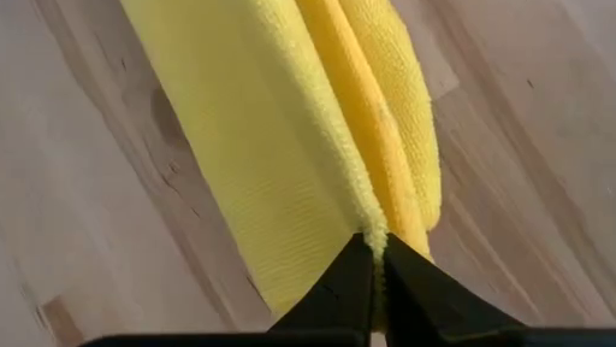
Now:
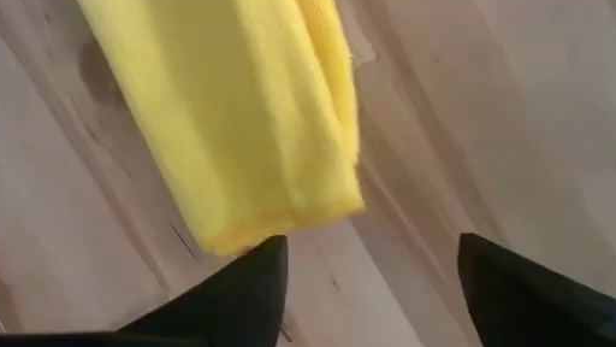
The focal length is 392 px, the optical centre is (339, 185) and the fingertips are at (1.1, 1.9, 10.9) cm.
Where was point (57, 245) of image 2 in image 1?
[129, 292]
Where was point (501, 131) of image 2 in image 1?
[610, 159]
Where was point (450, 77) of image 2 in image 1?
[547, 102]
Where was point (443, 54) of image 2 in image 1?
[538, 78]
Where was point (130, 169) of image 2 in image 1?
[201, 213]
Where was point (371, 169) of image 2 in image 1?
[456, 204]
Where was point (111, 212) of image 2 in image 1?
[182, 259]
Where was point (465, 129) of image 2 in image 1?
[566, 158]
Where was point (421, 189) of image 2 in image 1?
[516, 226]
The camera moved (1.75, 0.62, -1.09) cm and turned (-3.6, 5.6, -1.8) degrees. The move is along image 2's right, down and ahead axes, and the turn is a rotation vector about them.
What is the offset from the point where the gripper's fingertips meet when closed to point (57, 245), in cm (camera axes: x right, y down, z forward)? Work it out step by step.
Match in image 1: (129, 292)
Lens distortion: small, but the parallax is too slight for a reliable depth
Depth by eye ≈ 18.2 cm
Right of the camera ≈ -13.3 cm
Down from the camera ≈ 2.8 cm
From the fingertips = (right, down, depth) − fingertips = (-13.3, 2.8, 18.2) − (1.1, 1.9, 10.9) = (-14.4, 0.9, 7.3) cm
Between the fingers? no
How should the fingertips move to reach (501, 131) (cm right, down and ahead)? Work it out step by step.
Match in image 1: (610, 159)
Lens distortion: small
Without the rotation = (610, 159) rotated by (3.6, -5.6, 1.8) degrees = (559, 144)
Parallax in x = 559 − 501 = 58 px
Pixels from centre = 559 − 339 = 220 px
Depth = (focal length × move right − pixels from centre × move ahead) ÷ parallax = (392 × 1.75 − 220 × (-1.09)) ÷ 58 = (686 − (-239.8)) ÷ 58 = 925.8 ÷ 58 = 16.0 cm
Right of the camera = (x − centre x) × depth ÷ focal length = (501 − 339) × 16.0 ÷ 392 = 6.6 cm
Down from the camera = (y − centre y) × depth ÷ focal length = (131 − 185) × 16.0 ÷ 392 = -2.2 cm
From the fingertips = (right, down, depth) − fingertips = (6.6, -2.2, 16.0) − (1.1, 1.9, 10.9) = (5.5, -4.1, 5.1) cm
Between the fingers? no
